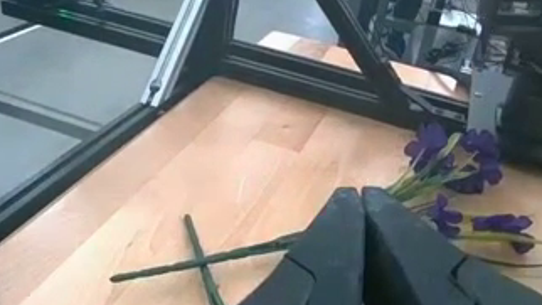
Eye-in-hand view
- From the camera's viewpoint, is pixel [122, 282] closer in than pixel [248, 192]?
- Yes.
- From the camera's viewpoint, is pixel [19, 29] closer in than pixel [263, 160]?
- No.
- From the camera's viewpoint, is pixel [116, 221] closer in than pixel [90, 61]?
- Yes.
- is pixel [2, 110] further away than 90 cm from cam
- Yes.
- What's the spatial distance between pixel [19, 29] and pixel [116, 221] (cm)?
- 247.3 cm.
